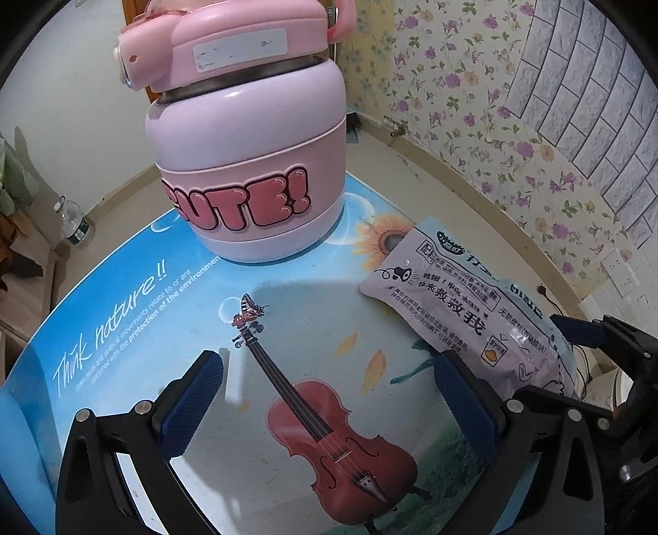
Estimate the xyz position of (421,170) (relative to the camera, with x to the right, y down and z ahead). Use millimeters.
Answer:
(428, -501, 1033)

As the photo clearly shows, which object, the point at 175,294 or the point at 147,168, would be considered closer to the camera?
the point at 175,294

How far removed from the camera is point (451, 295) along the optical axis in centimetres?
11.9

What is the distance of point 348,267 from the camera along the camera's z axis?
142 millimetres

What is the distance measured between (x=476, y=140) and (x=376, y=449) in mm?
1029

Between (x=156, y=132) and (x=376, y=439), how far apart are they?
6.21 inches

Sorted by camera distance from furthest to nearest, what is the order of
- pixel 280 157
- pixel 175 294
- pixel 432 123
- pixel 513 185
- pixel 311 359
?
pixel 432 123 → pixel 513 185 → pixel 175 294 → pixel 311 359 → pixel 280 157

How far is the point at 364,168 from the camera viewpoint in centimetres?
104.1

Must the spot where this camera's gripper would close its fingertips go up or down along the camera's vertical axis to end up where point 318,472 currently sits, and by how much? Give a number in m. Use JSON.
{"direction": "down", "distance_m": 0.050}

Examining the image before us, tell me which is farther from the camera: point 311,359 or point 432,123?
point 432,123

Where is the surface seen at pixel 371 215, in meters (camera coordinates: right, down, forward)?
(0.029, -0.042, 0.163)

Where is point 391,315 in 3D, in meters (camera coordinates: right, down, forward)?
(0.032, 0.019, 0.125)

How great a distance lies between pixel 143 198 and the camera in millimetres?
1029

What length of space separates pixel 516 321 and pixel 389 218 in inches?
4.04

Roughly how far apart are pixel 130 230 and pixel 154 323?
1.187 meters

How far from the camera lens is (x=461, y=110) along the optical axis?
2.302 feet

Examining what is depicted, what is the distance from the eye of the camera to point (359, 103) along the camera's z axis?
112.5cm

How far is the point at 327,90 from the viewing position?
8.0 cm

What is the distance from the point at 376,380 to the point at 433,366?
29 millimetres

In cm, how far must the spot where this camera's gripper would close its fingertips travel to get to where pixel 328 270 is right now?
4.1

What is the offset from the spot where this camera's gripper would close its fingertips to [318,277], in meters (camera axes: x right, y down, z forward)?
(-0.005, -0.035, 0.008)

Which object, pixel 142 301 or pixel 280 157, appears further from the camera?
pixel 142 301

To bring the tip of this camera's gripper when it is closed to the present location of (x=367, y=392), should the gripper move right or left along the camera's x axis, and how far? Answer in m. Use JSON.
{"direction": "right", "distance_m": 0.018}

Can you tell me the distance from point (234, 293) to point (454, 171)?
1.066 metres

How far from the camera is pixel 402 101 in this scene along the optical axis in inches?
35.53

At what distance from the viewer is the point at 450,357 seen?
0.315 feet

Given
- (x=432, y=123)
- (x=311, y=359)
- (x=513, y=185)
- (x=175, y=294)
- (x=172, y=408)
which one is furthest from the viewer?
(x=432, y=123)
